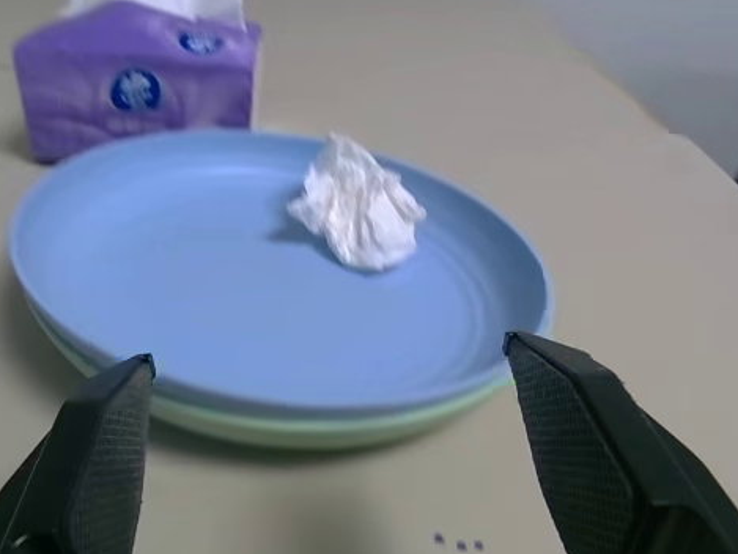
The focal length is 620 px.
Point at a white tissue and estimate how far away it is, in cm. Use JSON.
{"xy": [356, 202], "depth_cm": 26.4}
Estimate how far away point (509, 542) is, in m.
0.181
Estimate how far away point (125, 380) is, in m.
0.111
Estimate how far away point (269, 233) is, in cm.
27.7
